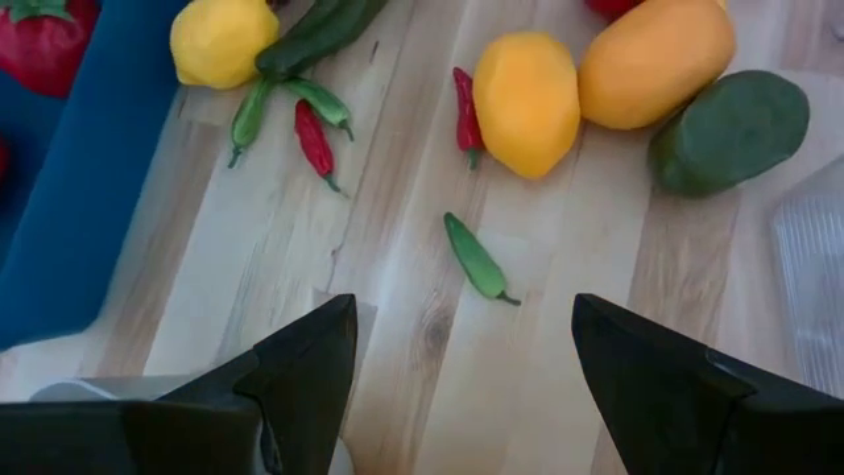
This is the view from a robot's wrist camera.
Compute the norm of the vector from the green chili at column 476, row 257 to the yellow mango at column 525, row 102.
Answer:
~83 millimetres
Estimate the distance that separates the green avocado at column 725, row 132 and the orange fruit at column 654, row 60.
Answer:
~47 millimetres
Measured side to side, is the green avocado larger than 100 millimetres? Yes or no?
Answer:
No
the yellow mango, width
Answer:
~50 millimetres
